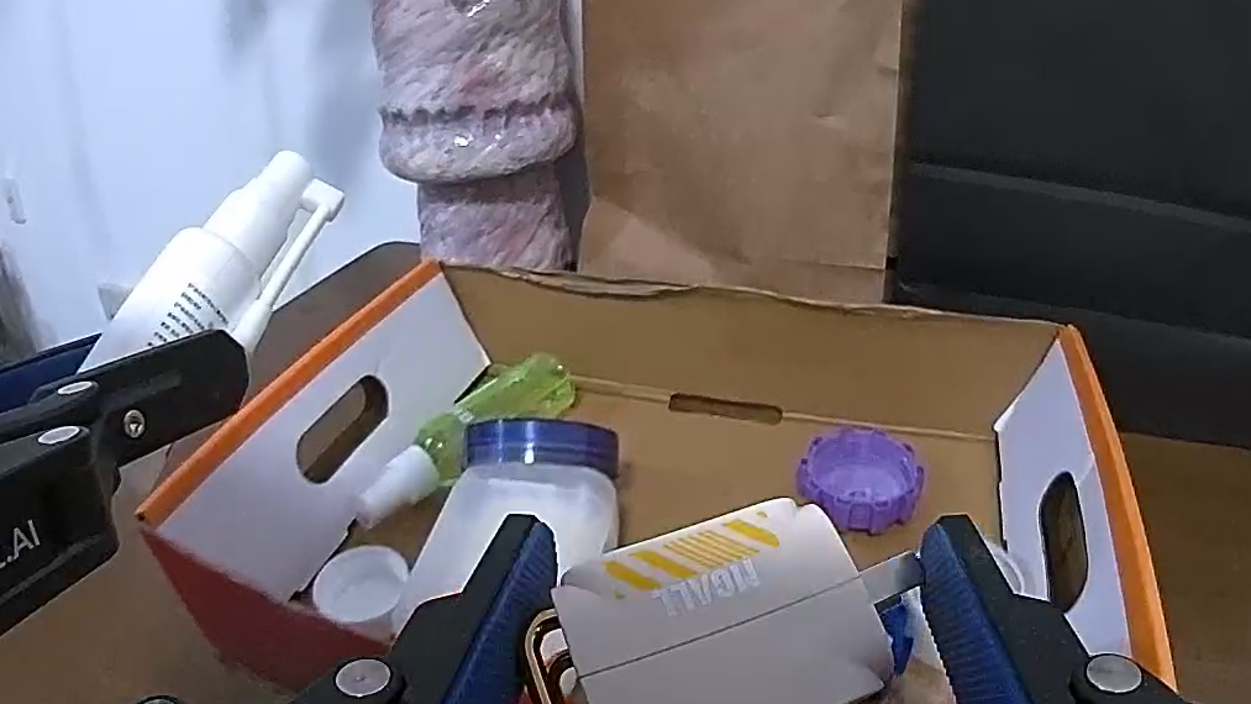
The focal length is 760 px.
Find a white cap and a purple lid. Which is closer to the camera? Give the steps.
White cap: at (364, 582), depth ≈ 25.3 cm
Purple lid: at (860, 461), depth ≈ 31.5 cm
Comparison: 25.3 < 31.5
Closer: white cap
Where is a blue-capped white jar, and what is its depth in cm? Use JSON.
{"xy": [529, 492], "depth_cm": 26.3}
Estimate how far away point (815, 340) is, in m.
0.356
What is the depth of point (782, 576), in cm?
9.9
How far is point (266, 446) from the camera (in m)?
0.258
